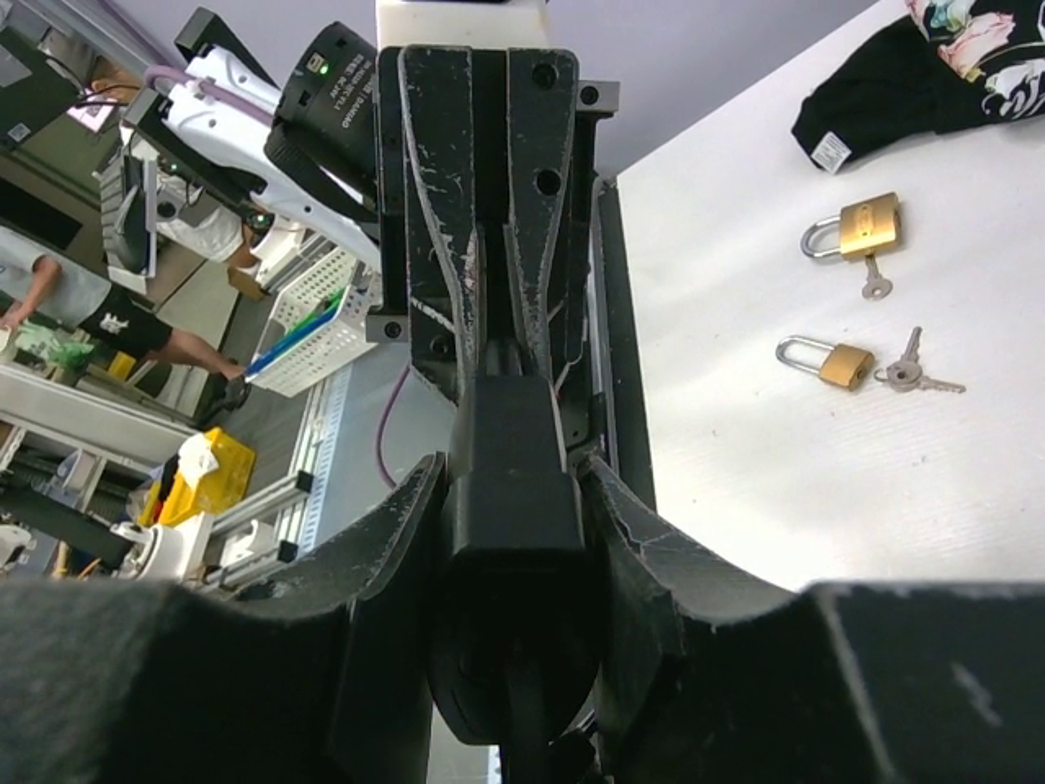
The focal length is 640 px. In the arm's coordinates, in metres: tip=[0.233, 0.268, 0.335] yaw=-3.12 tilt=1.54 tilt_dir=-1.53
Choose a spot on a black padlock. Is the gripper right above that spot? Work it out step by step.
Black padlock: pixel (510, 466)
Going straight down, the gripper lands at: (892, 697)
Gap right in the picture ≈ 0.020 m (as if seen from straight overhead; perspective puts the point's pixel left of the landing spot)
Gap up in the picture ≈ -0.019 m (as if seen from straight overhead; perspective puts the point's pixel above the landing spot)
Picture right, in the arm's axes = (cos(yaw), sin(yaw)) = (cos(-3.12), sin(-3.12)) = (-1.000, -0.022)
Picture up, in the arm's axes = (-sin(yaw), cos(yaw)) = (0.022, -1.000)
Move = gap right × picture right + gap up × picture up = 0.020 × (-1.000, -0.022) + (-0.019) × (0.022, -1.000) = (-0.020, 0.019) m
New position = tip + move = (0.233, 0.268) + (-0.020, 0.019) = (0.213, 0.287) m
Length of the move = √((-0.020)² + 0.019²) = 0.028 m
Lined up (within 0.02 m)? 0.028 ≥ 0.02, so no
